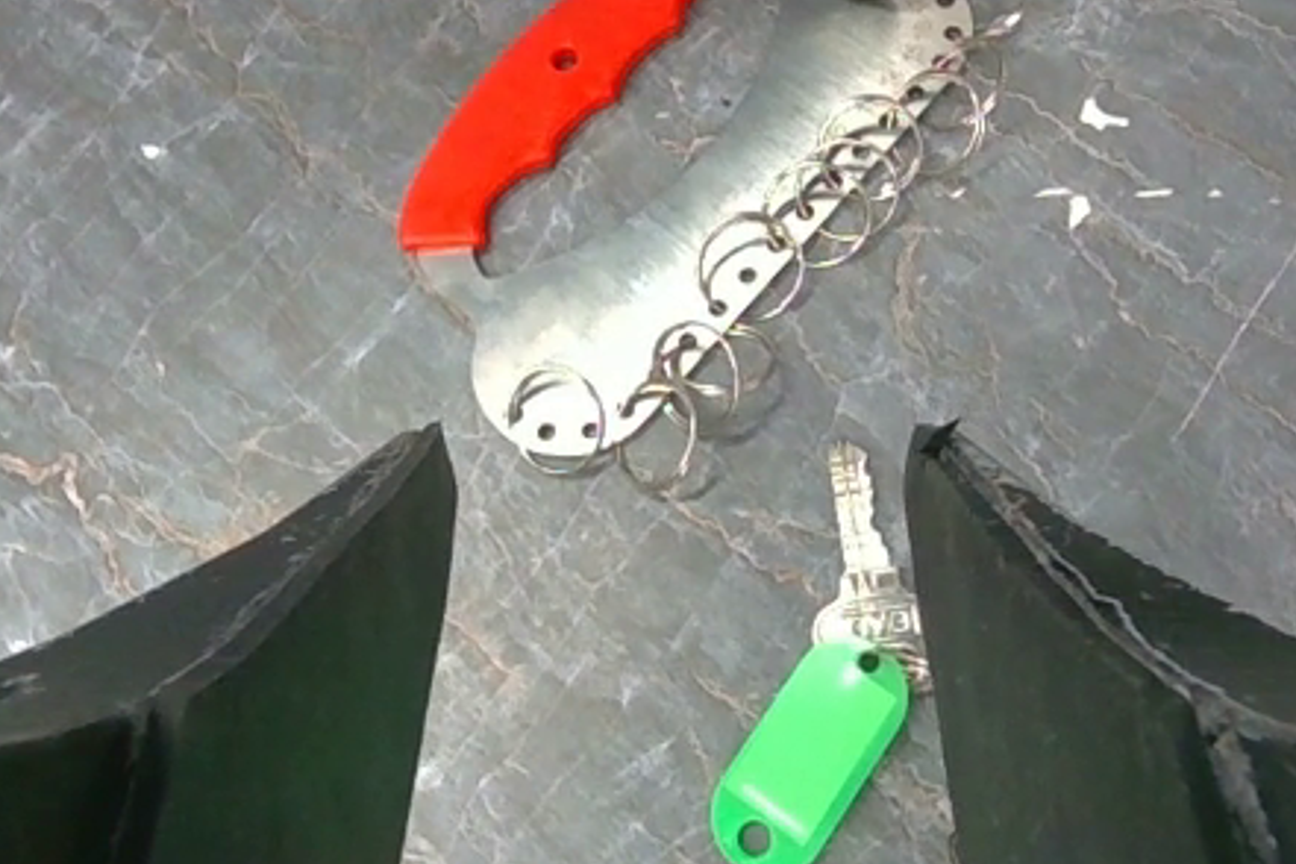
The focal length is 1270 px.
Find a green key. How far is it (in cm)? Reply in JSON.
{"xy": [821, 736], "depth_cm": 23.8}
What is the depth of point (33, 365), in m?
0.292
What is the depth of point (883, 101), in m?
0.295
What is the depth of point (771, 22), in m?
0.308
